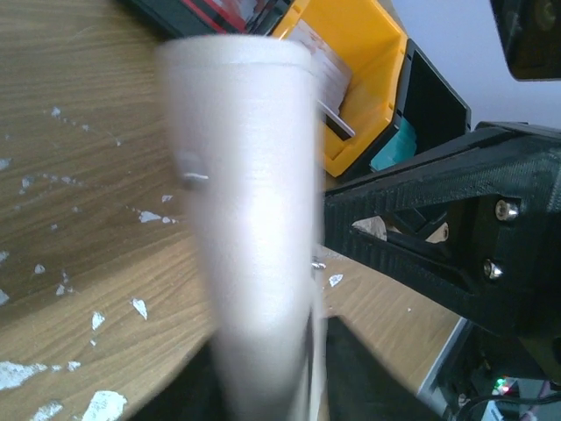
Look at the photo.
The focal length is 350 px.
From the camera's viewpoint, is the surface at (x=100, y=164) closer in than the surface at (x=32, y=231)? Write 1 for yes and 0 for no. 0
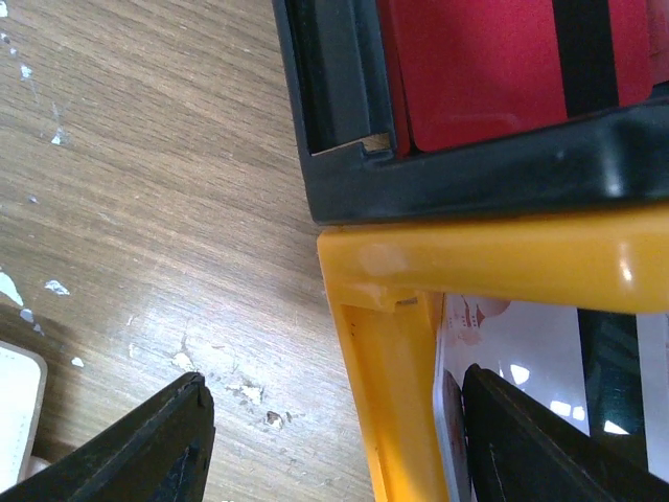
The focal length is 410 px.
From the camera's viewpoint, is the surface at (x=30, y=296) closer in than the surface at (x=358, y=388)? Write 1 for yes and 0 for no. 0
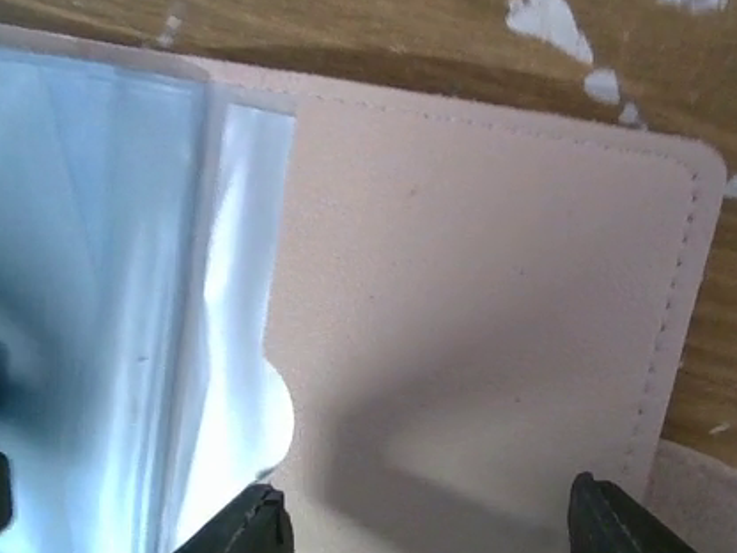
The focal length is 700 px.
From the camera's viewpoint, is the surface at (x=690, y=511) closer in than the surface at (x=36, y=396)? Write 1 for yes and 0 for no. 1
